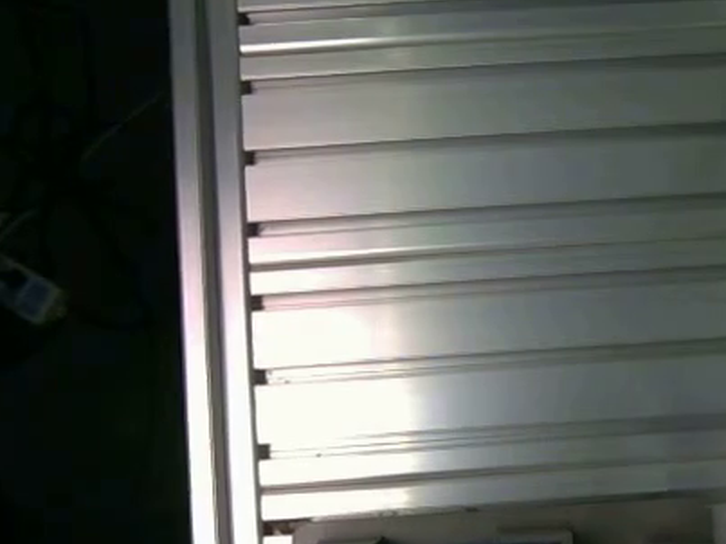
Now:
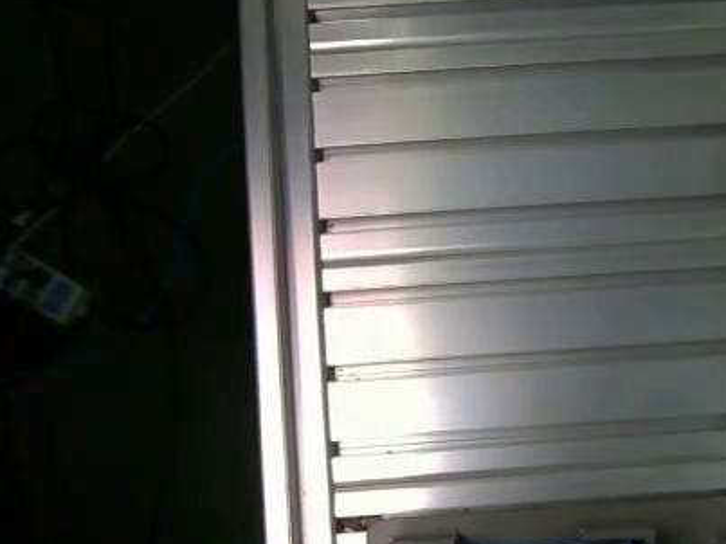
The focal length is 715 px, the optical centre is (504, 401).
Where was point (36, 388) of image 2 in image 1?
[13, 389]
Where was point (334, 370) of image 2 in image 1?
[263, 373]
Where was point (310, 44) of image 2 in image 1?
[240, 46]
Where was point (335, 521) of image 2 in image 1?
[263, 524]
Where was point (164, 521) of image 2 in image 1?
[141, 522]
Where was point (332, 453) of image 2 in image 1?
[260, 456]
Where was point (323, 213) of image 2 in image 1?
[252, 216]
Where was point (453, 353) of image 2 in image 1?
[382, 357]
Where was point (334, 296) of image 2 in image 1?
[264, 299]
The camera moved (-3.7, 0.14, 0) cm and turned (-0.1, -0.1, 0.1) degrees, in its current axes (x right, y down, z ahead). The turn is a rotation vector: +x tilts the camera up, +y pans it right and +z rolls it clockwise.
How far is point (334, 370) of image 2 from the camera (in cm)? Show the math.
Same point in image 1: (263, 373)
Lens distortion: small
With the camera's turn undone = (263, 373) rotated by (0.1, 0.1, -0.1) degrees = (264, 372)
Shift in x = 264 − 334 = -70 px
Pixels from centre = 264 − 504 = -240 px
Depth = (focal length × move right − pixels from centre × move ahead) ÷ shift = (715 × (-3.7) − (-240) × 0) ÷ (-70) = (-2645.5 − 0) ÷ (-70) = -2645.5 ÷ (-70) = 37.8 cm
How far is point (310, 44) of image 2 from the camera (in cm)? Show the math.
Same point in image 1: (240, 46)
Lens distortion: small
With the camera's turn undone = (240, 46) rotated by (0.1, 0.1, -0.1) degrees = (241, 45)
Shift in x = 241 − 310 = -69 px
Pixels from centre = 241 − 504 = -263 px
Depth = (focal length × move right − pixels from centre × move ahead) ÷ shift = (715 × (-3.7) − (-263) × 0) ÷ (-69) = (-2645.5 − 0) ÷ (-69) = -2645.5 ÷ (-69) = 38.3 cm
